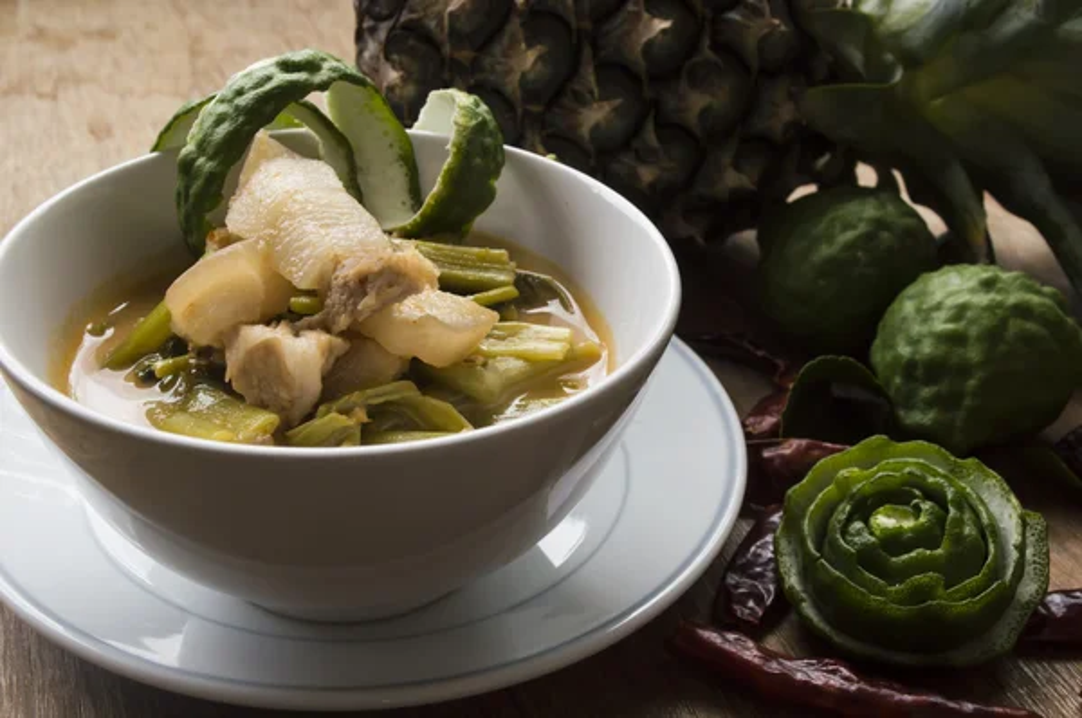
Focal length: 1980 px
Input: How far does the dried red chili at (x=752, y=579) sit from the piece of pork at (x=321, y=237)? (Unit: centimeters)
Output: Approx. 12.9 centimeters.
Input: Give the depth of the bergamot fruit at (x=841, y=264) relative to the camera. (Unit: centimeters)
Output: Approx. 55.4 centimeters.
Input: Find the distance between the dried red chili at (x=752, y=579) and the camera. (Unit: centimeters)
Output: Approx. 46.6 centimeters.
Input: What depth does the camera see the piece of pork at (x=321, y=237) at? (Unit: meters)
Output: Approx. 0.434 meters.
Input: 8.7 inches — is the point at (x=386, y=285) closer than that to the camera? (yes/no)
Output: No.
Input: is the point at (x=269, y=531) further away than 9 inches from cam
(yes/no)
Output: Yes.
